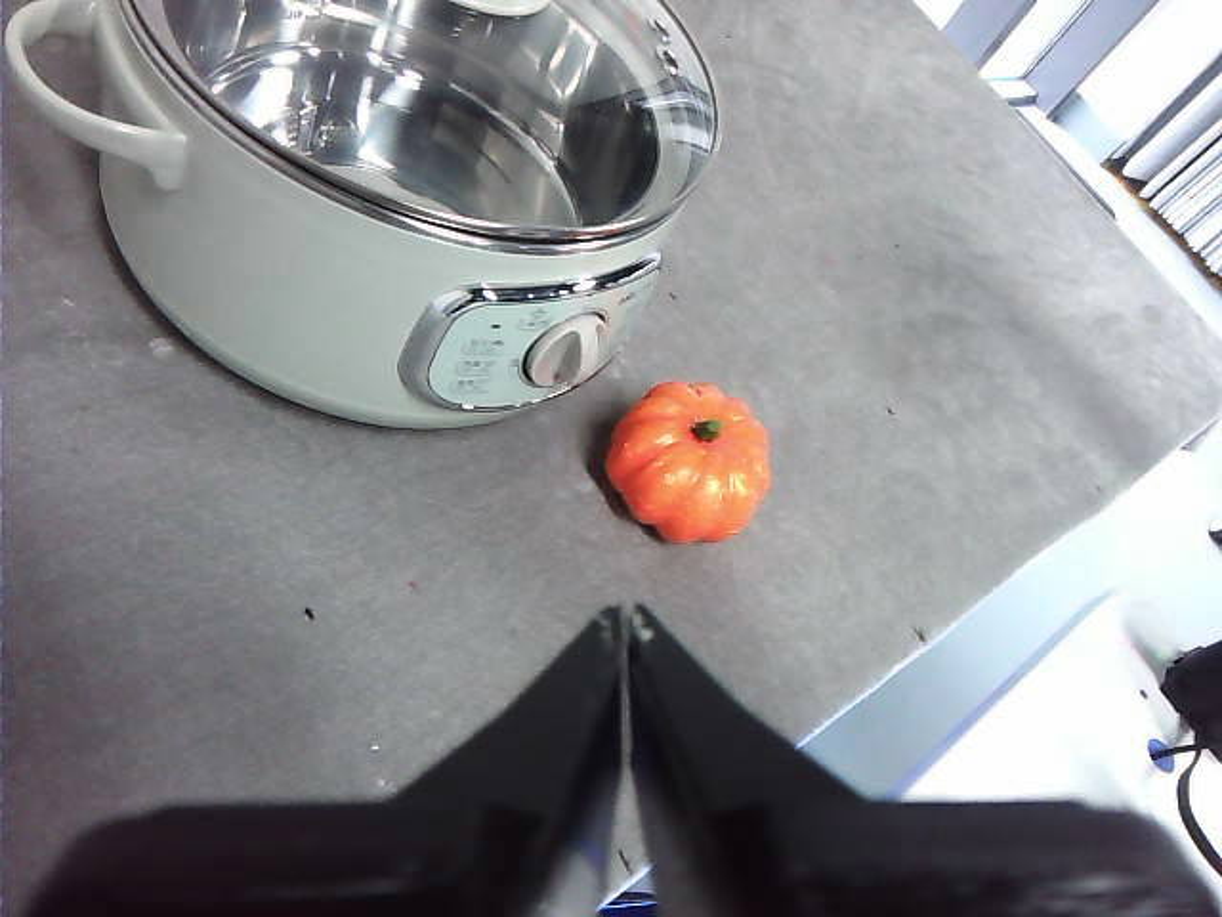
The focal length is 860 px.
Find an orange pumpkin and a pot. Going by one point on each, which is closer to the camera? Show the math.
Orange pumpkin: pixel (690, 449), depth ~ 42.0 cm
Pot: pixel (401, 209), depth ~ 28.7 cm
Depths: 28.7 < 42.0
Closer: pot
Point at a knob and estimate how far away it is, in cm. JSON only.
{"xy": [566, 354], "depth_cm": 36.1}
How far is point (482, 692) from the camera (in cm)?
36.1
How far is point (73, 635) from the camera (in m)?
0.31
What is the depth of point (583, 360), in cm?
37.7
